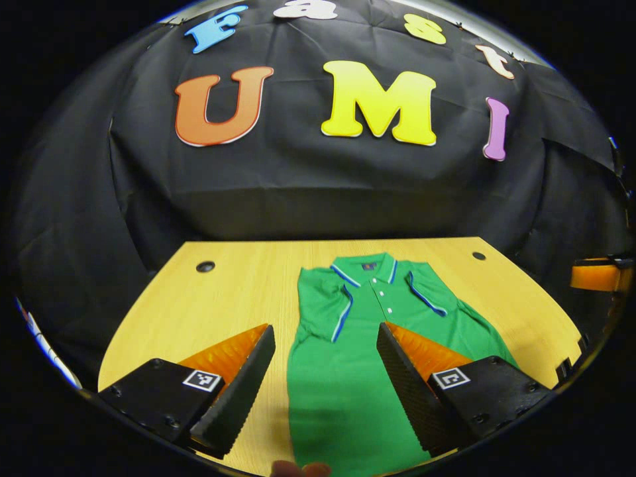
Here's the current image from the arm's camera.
The green polo shirt at (342,358) and the wooden worktop at (223,298) are 266 millimeters apart.
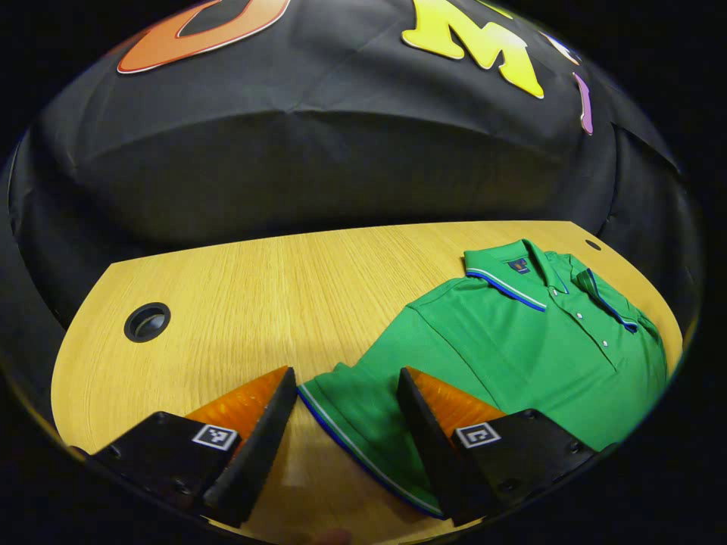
Point (360,277) and the wooden bench at (260,303) are 96 millimeters apart.
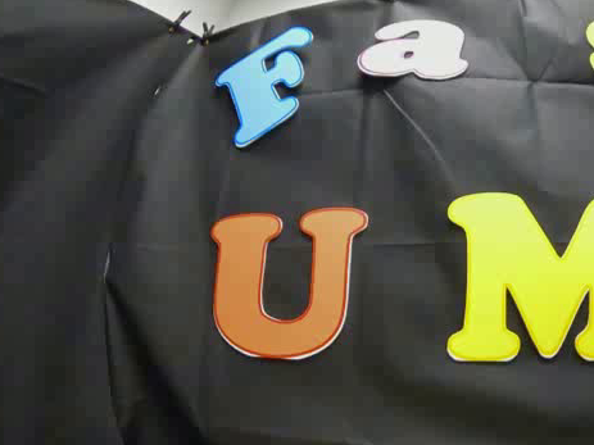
The black cloth backdrop at (511,430) and point (95,367) are 781 millimeters apart.
